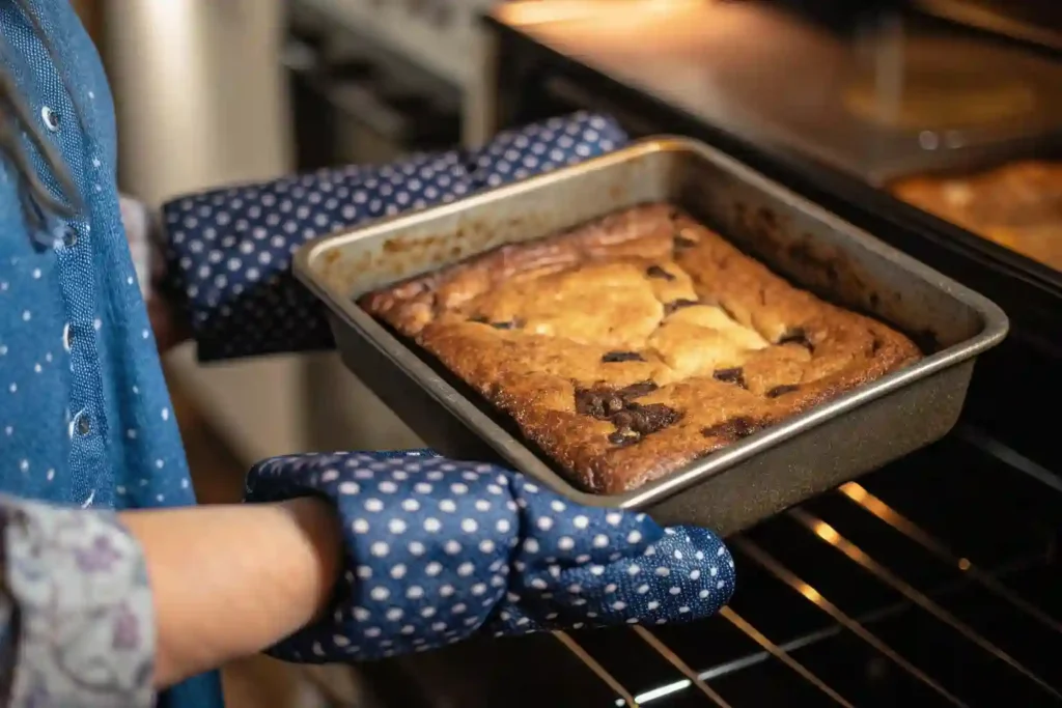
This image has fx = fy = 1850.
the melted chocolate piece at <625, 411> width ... 2.6cm
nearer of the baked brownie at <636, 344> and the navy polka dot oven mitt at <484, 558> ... The navy polka dot oven mitt
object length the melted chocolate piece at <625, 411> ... 4.3cm
